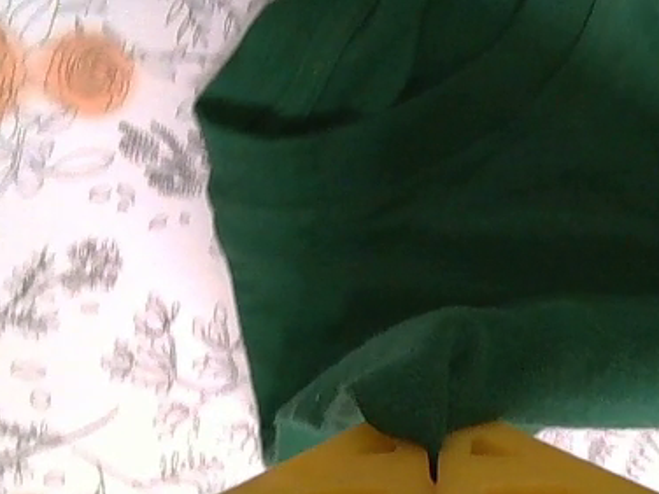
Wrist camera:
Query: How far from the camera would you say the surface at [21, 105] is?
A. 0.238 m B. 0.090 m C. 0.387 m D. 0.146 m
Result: A
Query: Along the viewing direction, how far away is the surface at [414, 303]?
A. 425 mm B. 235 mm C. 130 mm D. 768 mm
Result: B
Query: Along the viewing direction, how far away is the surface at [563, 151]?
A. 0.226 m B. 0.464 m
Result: A
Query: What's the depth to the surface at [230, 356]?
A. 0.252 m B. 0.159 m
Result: A
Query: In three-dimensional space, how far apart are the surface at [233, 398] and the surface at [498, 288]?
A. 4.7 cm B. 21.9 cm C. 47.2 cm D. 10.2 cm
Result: D
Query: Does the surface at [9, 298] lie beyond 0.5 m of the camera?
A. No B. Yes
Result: A
